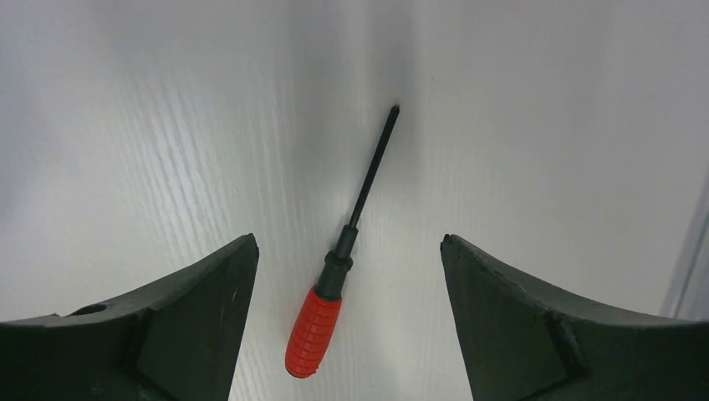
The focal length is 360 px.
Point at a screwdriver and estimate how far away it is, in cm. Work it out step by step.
Pixel: (313, 327)
Opposite edges: (295, 377), (397, 104)
Apparent size = √((397 − 295)² + (377 − 104)²) = 291 px
Actual size ≈ 16.7 cm
Distance from the camera = focal length × actual size ÷ apparent size = 360 × 16.7 ÷ 291 = 20.7 cm
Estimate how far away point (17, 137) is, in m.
0.17
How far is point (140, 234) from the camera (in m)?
0.19
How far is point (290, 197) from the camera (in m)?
0.19
